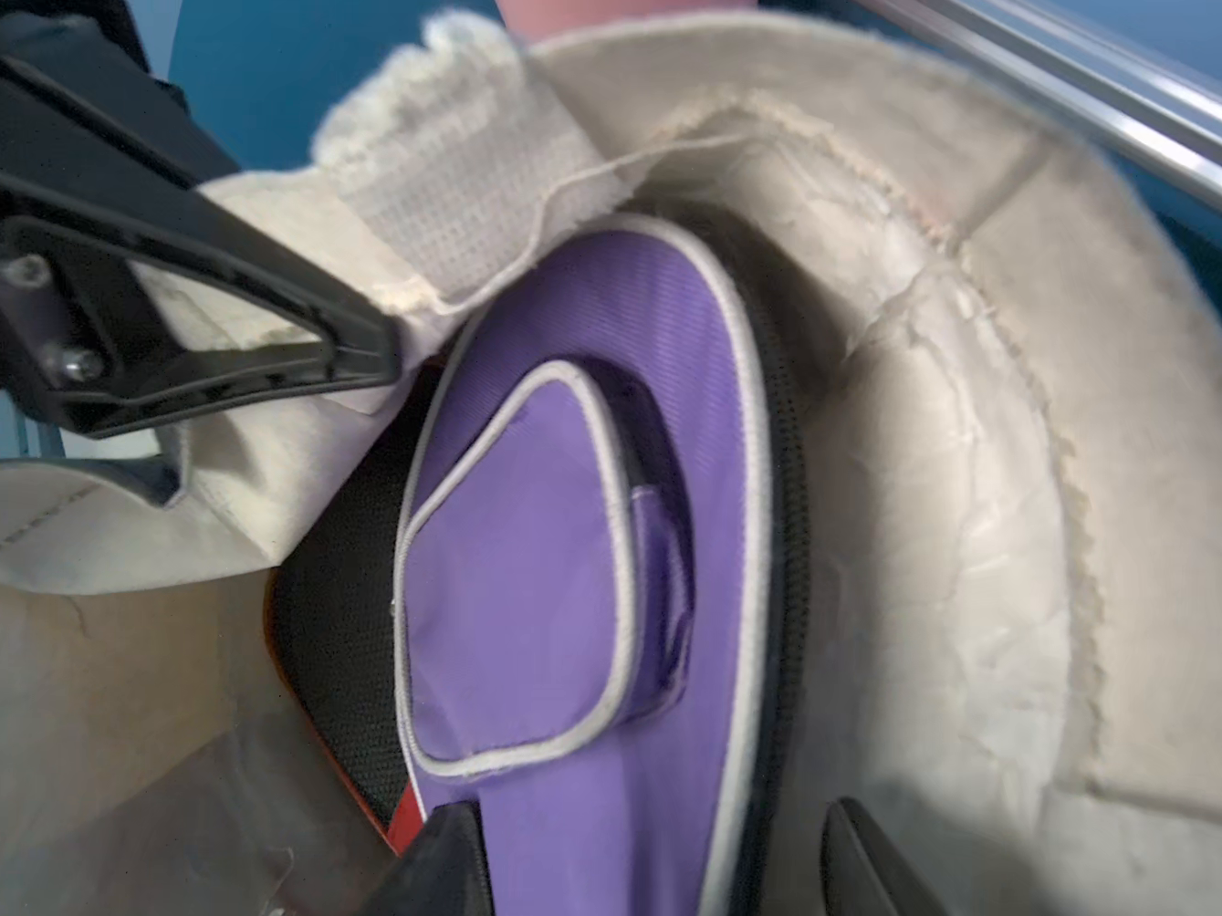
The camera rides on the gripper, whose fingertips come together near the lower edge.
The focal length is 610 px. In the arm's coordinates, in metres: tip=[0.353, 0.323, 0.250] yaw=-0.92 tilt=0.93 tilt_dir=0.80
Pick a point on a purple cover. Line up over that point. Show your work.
Purple cover: at (579, 591)
Spot straight below the gripper: (645, 853)
Gap right in the image ≈ -0.013 m
Gap up in the image ≈ 0.047 m
Image right, in the arm's axes = (cos(yaw), sin(yaw)) = (cos(-0.92), sin(-0.92)) = (0.606, -0.796)
Image up, in the arm's axes = (-sin(yaw), cos(yaw)) = (0.796, 0.606)
Move = gap right · image right + gap up · image up = -0.013 · (0.606, -0.796) + 0.047 · (0.796, 0.606) = (0.030, 0.039) m
Goal = tip + move = (0.353, 0.323) + (0.030, 0.039) = (0.383, 0.362) m
Distance to move = √(0.030² + 0.039²) = 0.049 m
Lined up already (within 0.02 m)? 0.049 ≥ 0.02, so no
